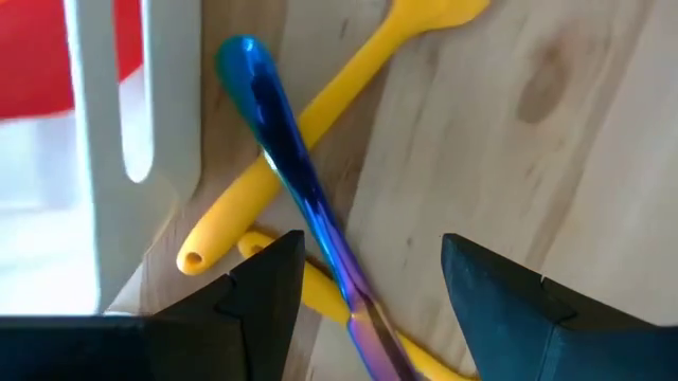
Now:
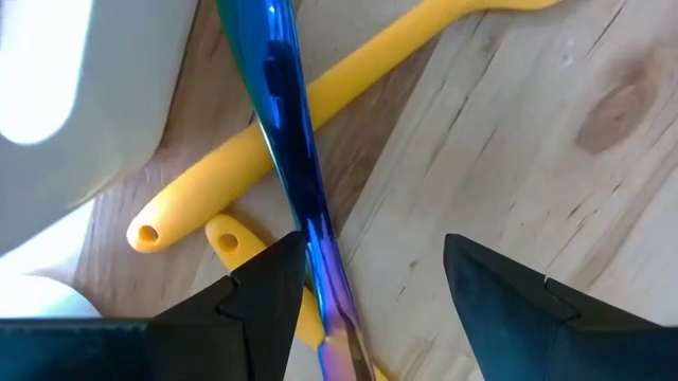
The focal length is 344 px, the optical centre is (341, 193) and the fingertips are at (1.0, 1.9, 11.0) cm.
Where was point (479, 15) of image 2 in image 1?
[418, 37]
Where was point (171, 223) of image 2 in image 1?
[210, 247]
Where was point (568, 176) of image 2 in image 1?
[518, 144]
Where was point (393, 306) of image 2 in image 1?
[401, 277]
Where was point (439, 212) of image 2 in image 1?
[422, 194]
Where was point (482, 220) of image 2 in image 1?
[458, 194]
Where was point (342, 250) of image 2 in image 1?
[351, 242]
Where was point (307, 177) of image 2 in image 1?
[311, 188]
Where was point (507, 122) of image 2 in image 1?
[460, 113]
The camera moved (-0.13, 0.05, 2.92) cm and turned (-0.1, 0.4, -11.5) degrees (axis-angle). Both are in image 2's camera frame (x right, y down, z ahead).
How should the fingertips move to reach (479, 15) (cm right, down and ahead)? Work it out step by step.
In image 1: (418, 37)
Lens distortion: small
Corrected for the turn = (418, 37) rotated by (0.1, -0.4, 11.5) degrees = (445, 55)
Shift in y = 55 − 15 = 40 px
Pixels from centre = 55 − 193 = -138 px
Depth = (focal length × move down − pixels from centre × move ahead) ÷ shift = (344 × 0.05 − (-138) × 2.92) ÷ 40 = (17.2 − (-402.96)) ÷ 40 = 420.16 ÷ 40 = 10.5 cm
Right of the camera = (x − centre x) × depth ÷ focal length = (479 − 341) × 10.5 ÷ 344 = 4.2 cm
Down from the camera = (y − centre y) × depth ÷ focal length = (15 − 193) × 10.5 ÷ 344 = -5.4 cm
Offset = (right, down, depth) − fingertips = (4.2, -5.4, 10.5) − (1.0, 1.9, 11.0) = (3.2, -7.3, -0.5) cm
Between the fingers? no
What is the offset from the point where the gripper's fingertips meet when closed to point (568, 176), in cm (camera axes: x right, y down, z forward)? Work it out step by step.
In image 1: (518, 144)
Lens distortion: small
Corrected for the turn = (518, 144) rotated by (0.1, -0.4, 11.5) degrees = (521, 179)
Shift in x = 521 − 568 = -47 px
Pixels from centre = 521 − 341 = 180 px
Depth = (focal length × move right − pixels from centre × move ahead) ÷ shift = (344 × (-0.13) − 180 × 2.92) ÷ (-47) = (-44.72 − 525.6) ÷ (-47) = -570.32 ÷ (-47) = 12.1 cm
Right of the camera = (x − centre x) × depth ÷ focal length = (568 − 341) × 12.1 ÷ 344 = 8.0 cm
Down from the camera = (y − centre y) × depth ÷ focal length = (176 − 193) × 12.1 ÷ 344 = -0.6 cm
Offset = (right, down, depth) − fingertips = (8.0, -0.6, 12.1) − (1.0, 1.9, 11.0) = (7.0, -2.5, 1.1) cm
Between the fingers? no
